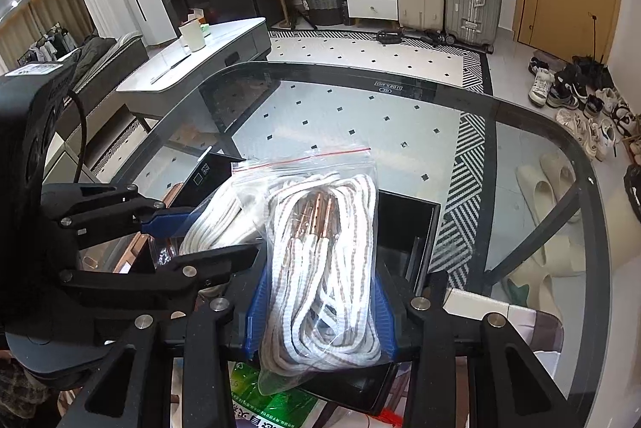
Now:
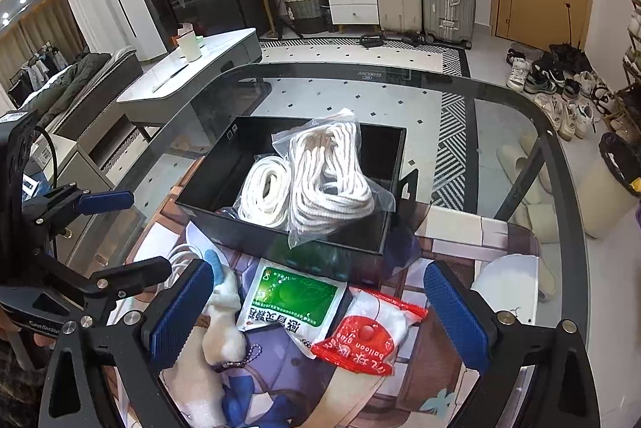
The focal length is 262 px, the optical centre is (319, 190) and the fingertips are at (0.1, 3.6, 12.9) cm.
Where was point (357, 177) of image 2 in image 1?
[364, 319]
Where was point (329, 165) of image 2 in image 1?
[326, 287]
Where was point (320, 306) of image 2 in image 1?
[299, 410]
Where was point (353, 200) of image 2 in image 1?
[354, 363]
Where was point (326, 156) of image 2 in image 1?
[323, 267]
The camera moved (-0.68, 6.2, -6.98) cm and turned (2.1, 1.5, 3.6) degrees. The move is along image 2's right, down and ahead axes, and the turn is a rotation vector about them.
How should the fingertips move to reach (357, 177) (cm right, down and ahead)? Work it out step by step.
In image 1: (364, 319)
Lens distortion: large, but it mostly cancels out here
Without the rotation = (364, 319) rotated by (-2.1, -1.5, -3.6) degrees = (366, 328)
Shift in y = 328 − 177 = 151 px
Pixels from centre = 328 − 190 = 138 px
Depth = (focal length × move down − pixels from centre × move ahead) ÷ shift = (262 × 6.2 − 138 × (-6.98)) ÷ 151 = (1624.4 − (-963.24)) ÷ 151 = 2587.64 ÷ 151 = 17.1 cm
Right of the camera = (x − centre x) × depth ÷ focal length = (357 − 319) × 17.1 ÷ 262 = 2.5 cm
Down from the camera = (y − centre y) × depth ÷ focal length = (177 − 190) × 17.1 ÷ 262 = -0.8 cm
From the fingertips = (right, down, depth) − fingertips = (2.5, -0.8, 17.1) − (0.1, 3.6, 12.9) = (2.4, -4.4, 4.2) cm
Between the fingers? no
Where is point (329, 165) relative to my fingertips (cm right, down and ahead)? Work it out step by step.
In image 1: (326, 287)
Lens distortion: small
Without the rotation = (326, 287) rotated by (-2.1, -1.5, -3.6) degrees = (326, 298)
Shift in y = 298 − 165 = 133 px
Pixels from centre = 298 − 190 = 108 px
Depth = (focal length × move down − pixels from centre × move ahead) ÷ shift = (262 × 6.2 − 108 × (-6.98)) ÷ 133 = (1624.4 − (-753.84)) ÷ 133 = 2378.24 ÷ 133 = 17.9 cm
Right of the camera = (x − centre x) × depth ÷ focal length = (329 − 319) × 17.9 ÷ 262 = 0.7 cm
Down from the camera = (y − centre y) × depth ÷ focal length = (165 − 190) × 17.9 ÷ 262 = -1.7 cm
From the fingertips = (right, down, depth) − fingertips = (0.7, -1.7, 17.9) − (0.1, 3.6, 12.9) = (0.6, -5.3, 5.0) cm
Between the fingers? no
